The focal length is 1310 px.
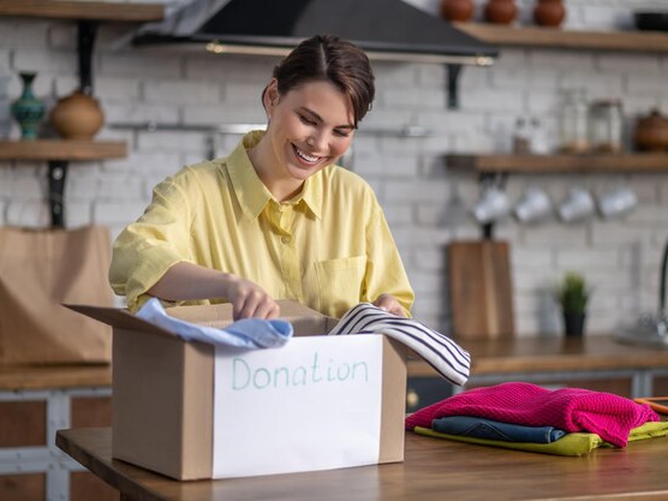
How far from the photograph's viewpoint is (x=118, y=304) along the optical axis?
4219 millimetres

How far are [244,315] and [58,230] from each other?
2.11 meters

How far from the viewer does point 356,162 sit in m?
4.45

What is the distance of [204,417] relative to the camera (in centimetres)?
178

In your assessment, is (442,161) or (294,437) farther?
(442,161)

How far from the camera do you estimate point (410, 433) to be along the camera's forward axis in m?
2.29

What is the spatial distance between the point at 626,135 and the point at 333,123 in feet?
9.18

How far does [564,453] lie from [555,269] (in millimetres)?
2715

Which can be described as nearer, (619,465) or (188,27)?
(619,465)

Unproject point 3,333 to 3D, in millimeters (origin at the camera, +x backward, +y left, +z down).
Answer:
(-3732, 940, 235)

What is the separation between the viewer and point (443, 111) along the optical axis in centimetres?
457

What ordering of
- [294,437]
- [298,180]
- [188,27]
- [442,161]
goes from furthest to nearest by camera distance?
[442,161] → [188,27] → [298,180] → [294,437]

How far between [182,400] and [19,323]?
2088 mm

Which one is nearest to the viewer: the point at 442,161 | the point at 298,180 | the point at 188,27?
the point at 298,180

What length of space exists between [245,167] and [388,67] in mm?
2168

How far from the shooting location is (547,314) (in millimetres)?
4711

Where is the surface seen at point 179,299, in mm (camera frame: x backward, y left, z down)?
(-2052, 241, 77)

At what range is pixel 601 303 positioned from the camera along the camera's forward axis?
15.7 ft

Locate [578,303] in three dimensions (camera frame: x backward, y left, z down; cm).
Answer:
(-456, -85, 18)

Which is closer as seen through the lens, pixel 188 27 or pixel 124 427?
pixel 124 427

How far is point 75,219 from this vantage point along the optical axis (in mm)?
4176

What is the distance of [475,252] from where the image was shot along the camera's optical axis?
4.57 m

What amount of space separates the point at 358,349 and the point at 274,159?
0.61 metres
